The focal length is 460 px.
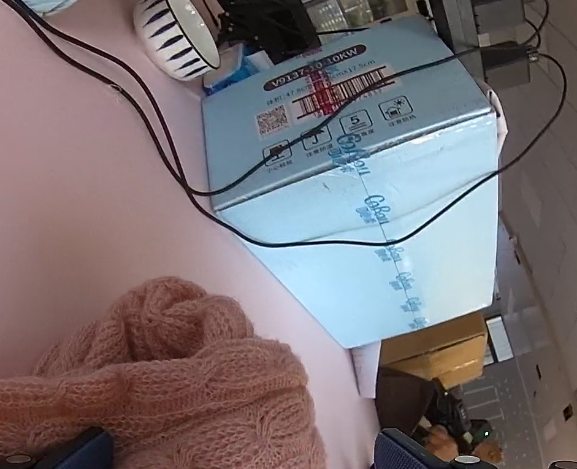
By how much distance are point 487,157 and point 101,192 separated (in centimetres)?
33.1

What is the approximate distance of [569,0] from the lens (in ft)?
7.729

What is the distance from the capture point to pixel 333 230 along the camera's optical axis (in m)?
0.460

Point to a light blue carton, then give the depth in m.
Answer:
(355, 189), 0.413 m

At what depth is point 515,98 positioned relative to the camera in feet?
12.449

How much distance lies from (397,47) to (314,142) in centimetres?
13.9

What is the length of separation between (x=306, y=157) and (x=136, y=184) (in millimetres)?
155

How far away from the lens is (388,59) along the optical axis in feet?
1.374

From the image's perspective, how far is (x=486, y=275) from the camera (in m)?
0.595

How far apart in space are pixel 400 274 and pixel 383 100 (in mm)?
239

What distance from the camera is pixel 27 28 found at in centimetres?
23.3

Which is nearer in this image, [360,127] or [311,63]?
[360,127]

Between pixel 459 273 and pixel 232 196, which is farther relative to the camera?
pixel 459 273

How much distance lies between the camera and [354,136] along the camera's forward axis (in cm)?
38.8

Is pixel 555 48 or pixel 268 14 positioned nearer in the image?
pixel 268 14

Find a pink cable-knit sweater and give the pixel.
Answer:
(195,422)

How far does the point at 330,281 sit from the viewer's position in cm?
54.7

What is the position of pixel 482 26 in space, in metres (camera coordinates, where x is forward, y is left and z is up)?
(0.390, -0.191, 0.213)

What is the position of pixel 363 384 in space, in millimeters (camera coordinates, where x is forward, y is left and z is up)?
(800, -141, -271)
